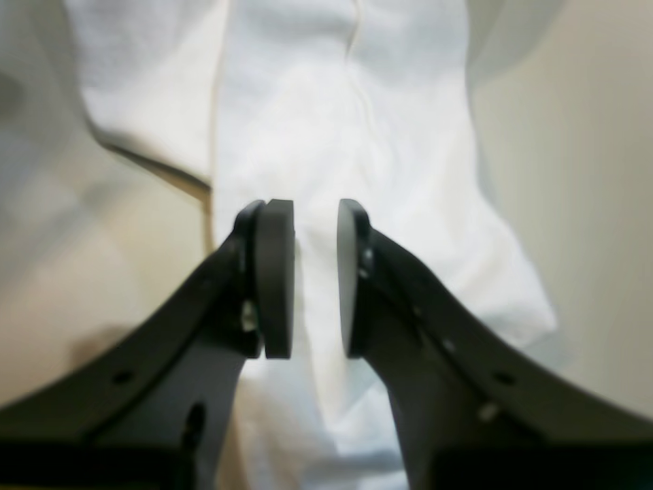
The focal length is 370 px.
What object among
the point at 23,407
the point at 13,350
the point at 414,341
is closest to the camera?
the point at 23,407

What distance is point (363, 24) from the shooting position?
0.184 meters

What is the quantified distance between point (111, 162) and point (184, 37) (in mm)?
70

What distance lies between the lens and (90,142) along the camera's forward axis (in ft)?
0.575

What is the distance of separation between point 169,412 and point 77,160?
0.159 m

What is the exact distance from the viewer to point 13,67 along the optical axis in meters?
0.175

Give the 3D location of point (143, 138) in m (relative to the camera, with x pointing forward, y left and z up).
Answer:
(0.173, 0.084, 0.049)

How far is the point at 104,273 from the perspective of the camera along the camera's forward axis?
0.557 feet

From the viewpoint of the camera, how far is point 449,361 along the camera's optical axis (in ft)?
0.197

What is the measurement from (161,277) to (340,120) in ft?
0.370

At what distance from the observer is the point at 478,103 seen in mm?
198

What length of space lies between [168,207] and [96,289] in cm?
4.8

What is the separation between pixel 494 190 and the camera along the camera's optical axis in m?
0.194

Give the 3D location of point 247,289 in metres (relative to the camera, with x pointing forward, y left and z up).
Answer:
(0.093, 0.019, -0.011)

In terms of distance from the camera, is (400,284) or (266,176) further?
(266,176)

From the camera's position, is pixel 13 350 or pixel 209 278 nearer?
pixel 209 278

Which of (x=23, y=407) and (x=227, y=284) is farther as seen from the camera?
(x=227, y=284)

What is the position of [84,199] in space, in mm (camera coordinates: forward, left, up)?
(172, 110, 21)

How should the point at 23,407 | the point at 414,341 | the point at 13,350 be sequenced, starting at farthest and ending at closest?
1. the point at 13,350
2. the point at 414,341
3. the point at 23,407

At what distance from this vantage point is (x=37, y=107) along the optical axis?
174 millimetres

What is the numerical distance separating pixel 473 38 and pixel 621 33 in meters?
0.103

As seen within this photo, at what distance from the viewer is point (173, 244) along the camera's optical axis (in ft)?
0.573
